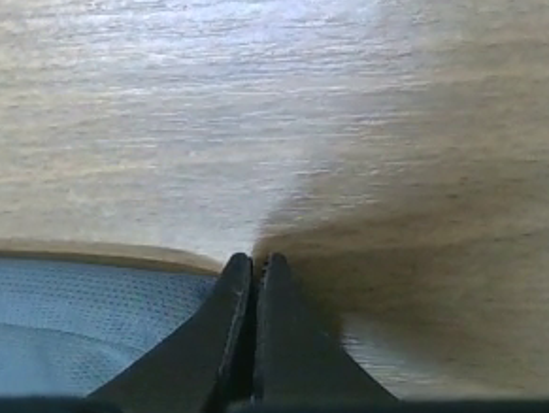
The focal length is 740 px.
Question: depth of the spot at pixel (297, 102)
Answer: 5.5 inches

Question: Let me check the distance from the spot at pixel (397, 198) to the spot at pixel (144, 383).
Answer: 2.7 inches

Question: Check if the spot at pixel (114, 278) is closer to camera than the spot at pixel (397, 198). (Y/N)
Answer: N

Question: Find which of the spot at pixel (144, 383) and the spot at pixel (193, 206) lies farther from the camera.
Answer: The spot at pixel (193, 206)

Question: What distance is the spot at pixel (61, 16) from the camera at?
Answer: 5.9 inches

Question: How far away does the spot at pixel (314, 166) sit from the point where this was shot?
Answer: 5.6 inches

